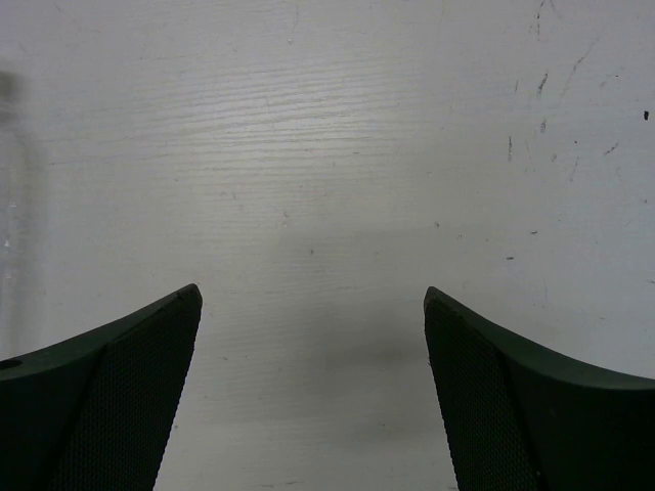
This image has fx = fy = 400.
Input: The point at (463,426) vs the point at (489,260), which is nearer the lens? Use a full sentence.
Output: Out of the point at (463,426) and the point at (489,260), closest to the camera is the point at (463,426).
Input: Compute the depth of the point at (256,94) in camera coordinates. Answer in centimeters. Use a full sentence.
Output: The distance between the lens and the point at (256,94) is 24.8 cm.
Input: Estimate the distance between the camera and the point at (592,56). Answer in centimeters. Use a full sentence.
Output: The point at (592,56) is at a depth of 24.3 cm.
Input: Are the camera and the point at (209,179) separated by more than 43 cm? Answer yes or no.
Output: No
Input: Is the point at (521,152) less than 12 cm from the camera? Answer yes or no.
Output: No
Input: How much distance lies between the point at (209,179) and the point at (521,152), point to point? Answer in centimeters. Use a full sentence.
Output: The segment joining the point at (209,179) and the point at (521,152) has a length of 19.7 cm.
